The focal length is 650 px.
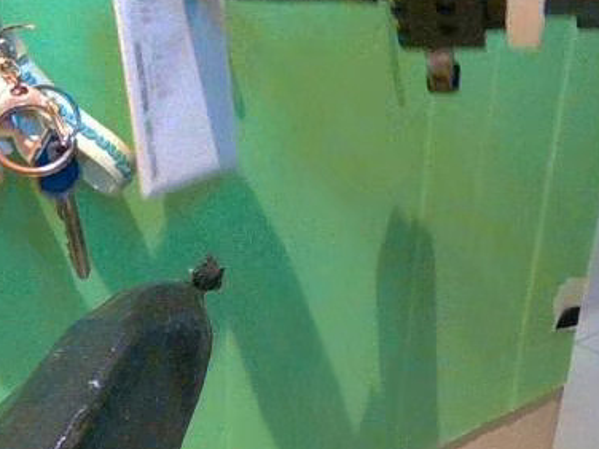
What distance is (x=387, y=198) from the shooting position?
341mm

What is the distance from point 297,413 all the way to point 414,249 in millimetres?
110

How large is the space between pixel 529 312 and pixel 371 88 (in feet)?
0.763

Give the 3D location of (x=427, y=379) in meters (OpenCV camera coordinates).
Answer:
(0.082, 0.099, 0.408)

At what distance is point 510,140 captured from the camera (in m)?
0.387

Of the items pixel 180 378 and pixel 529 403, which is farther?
pixel 529 403

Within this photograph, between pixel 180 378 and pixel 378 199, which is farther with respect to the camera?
pixel 378 199

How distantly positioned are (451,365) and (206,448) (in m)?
0.179

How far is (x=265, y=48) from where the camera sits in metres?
0.278

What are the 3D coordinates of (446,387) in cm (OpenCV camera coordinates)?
(9.8, 10.9, 42.4)

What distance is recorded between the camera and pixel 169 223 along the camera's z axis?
10.54 inches

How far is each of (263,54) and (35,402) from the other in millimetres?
227

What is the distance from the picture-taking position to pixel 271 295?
0.311 meters

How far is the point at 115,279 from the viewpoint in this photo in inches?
10.23

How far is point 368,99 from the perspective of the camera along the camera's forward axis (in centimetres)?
31.6

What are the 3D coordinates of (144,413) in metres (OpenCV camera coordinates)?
(-0.018, 0.022, 0.077)

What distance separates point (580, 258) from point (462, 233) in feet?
0.490

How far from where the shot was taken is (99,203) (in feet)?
0.806

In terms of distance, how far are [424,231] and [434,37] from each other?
18.4 centimetres

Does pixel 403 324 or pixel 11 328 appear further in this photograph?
pixel 403 324

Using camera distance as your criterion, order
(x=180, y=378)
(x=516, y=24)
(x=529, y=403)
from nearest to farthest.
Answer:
(x=180, y=378) < (x=516, y=24) < (x=529, y=403)

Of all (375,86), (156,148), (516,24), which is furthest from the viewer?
(375,86)

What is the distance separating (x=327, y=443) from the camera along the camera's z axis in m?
0.367
